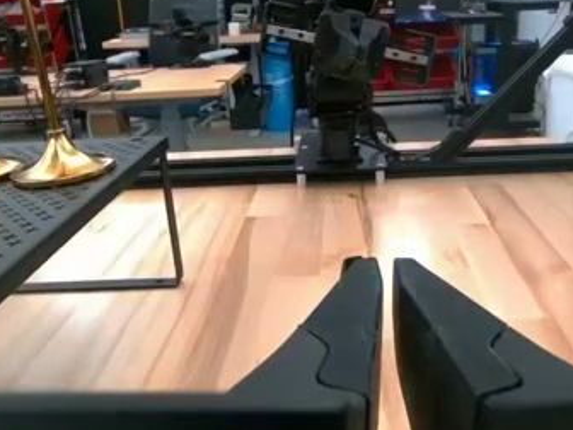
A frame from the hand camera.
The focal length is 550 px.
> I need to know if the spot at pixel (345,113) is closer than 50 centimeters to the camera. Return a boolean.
false
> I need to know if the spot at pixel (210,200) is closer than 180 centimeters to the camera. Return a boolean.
true
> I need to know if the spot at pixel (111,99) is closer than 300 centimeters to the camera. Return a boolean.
true
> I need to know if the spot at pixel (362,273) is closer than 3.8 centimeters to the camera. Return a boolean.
false
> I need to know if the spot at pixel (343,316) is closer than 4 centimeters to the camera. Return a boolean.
false
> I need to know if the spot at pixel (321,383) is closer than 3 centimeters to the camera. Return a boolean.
false
